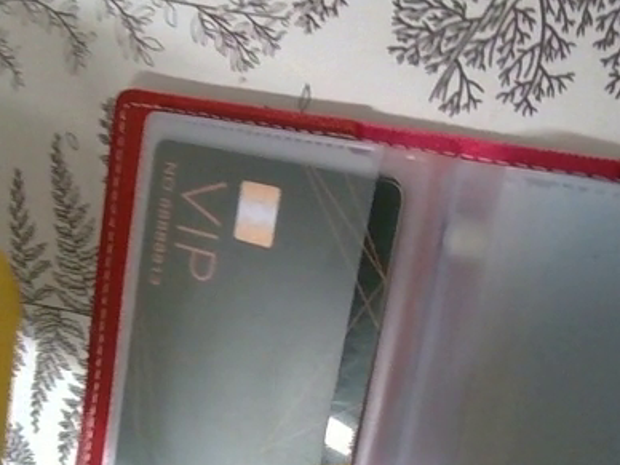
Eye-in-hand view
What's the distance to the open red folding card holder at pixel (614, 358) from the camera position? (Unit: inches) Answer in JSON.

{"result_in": 3.6}

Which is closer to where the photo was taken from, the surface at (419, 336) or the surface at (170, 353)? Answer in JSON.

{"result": "surface at (419, 336)"}

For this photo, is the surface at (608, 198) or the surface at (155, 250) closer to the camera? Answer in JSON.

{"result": "surface at (608, 198)"}

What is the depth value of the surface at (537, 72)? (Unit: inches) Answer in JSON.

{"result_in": 3.8}

